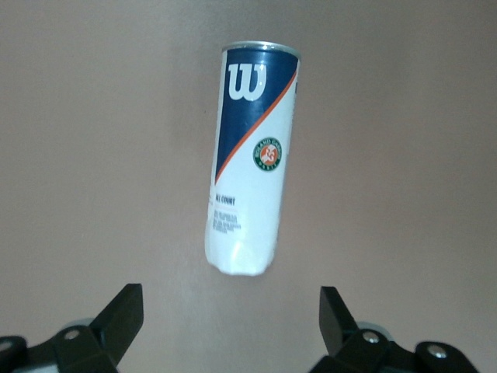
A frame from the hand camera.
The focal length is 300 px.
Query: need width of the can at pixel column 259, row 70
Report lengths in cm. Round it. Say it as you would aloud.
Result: Seven centimetres
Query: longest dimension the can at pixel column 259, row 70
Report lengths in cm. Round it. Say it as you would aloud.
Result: Twenty-one centimetres
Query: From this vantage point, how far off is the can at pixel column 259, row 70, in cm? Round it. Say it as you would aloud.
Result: Twenty-six centimetres
